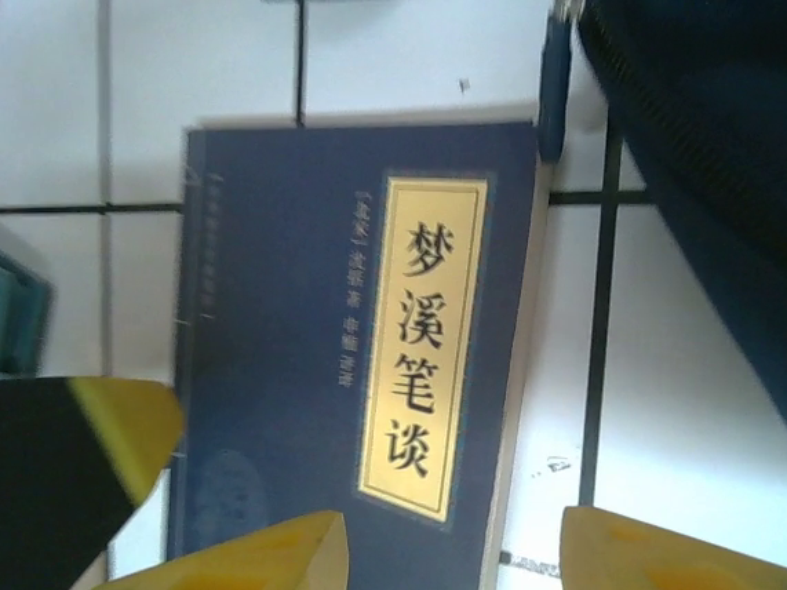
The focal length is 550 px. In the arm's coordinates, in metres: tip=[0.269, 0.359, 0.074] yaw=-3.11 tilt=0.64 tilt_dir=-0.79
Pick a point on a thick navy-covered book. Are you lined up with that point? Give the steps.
Thick navy-covered book: pixel (353, 255)
Going straight down, the gripper lands at: (551, 460)
Offset right in the picture: about -0.054 m
Offset up in the picture: about 0.058 m
Picture right, in the arm's axes = (cos(yaw), sin(yaw)) = (cos(-3.11), sin(-3.11)) = (-1.000, -0.032)
Picture up, in the arm's axes = (-sin(yaw), cos(yaw)) = (0.032, -1.000)
Move = offset right * picture right + offset up * picture up = -0.054 * (-1.000, -0.032) + 0.058 * (0.032, -1.000) = (0.056, -0.056) m
Target = tip + move = (0.269, 0.359) + (0.056, -0.056) = (0.325, 0.303) m
Length of the move = sqrt(0.056^2 + (-0.056)^2) = 0.079 m
Lined up (within 0.02 m)? 0.079 >= 0.02, so no
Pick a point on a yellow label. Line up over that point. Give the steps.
Yellow label: pixel (433, 230)
Going straight down, the gripper lands at: (551, 460)
Offset right in the picture: about -0.028 m
Offset up in the picture: about 0.063 m
Picture right, in the arm's axes = (cos(yaw), sin(yaw)) = (cos(-3.11), sin(-3.11)) = (-1.000, -0.032)
Picture up, in the arm's axes = (-sin(yaw), cos(yaw)) = (0.032, -1.000)
Move = offset right * picture right + offset up * picture up = -0.028 * (-1.000, -0.032) + 0.063 * (0.032, -1.000) = (0.030, -0.062) m
Target = tip + move = (0.269, 0.359) + (0.030, -0.062) = (0.299, 0.297) m
Length of the move = sqrt(0.030^2 + (-0.062)^2) = 0.069 m
Lined up to begin with (within 0.02 m)? 0.069 >= 0.02, so no
